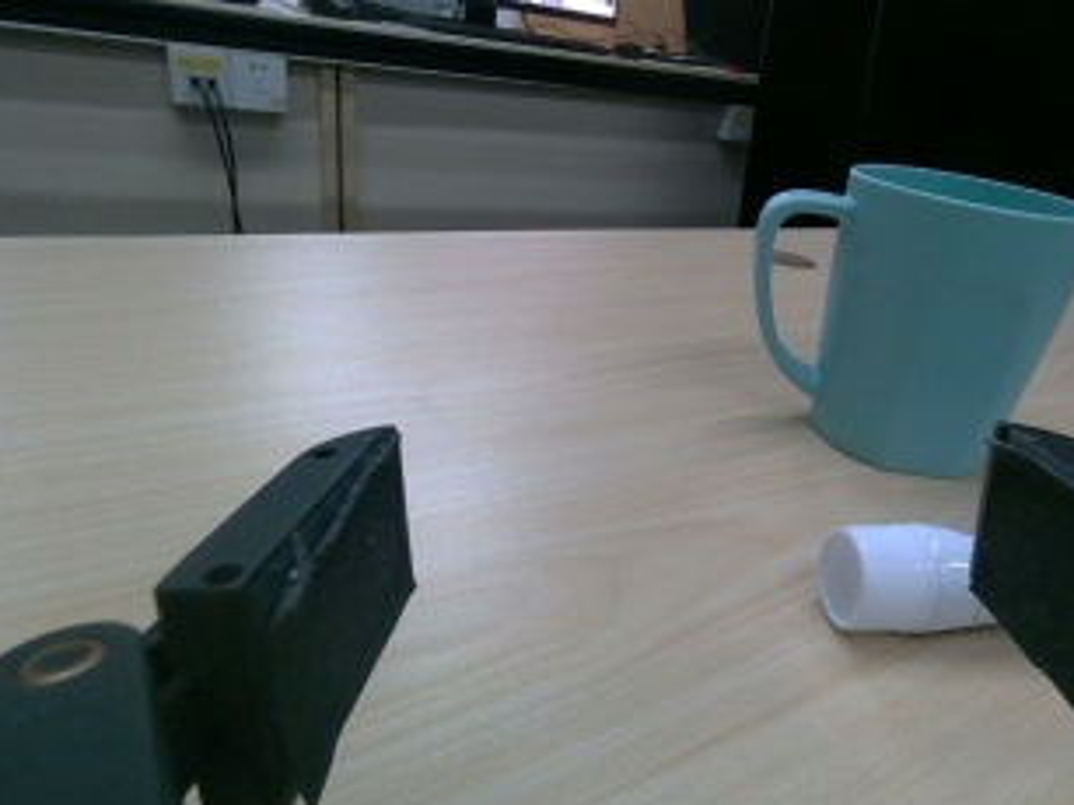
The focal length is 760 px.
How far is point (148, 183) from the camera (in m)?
1.238
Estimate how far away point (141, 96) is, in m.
1.176
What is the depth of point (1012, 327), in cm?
25.4
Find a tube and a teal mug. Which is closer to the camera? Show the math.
Tube: pixel (893, 568), depth: about 19.0 cm
Teal mug: pixel (960, 257), depth: about 24.4 cm
Comparison: 19.0 < 24.4
Answer: tube
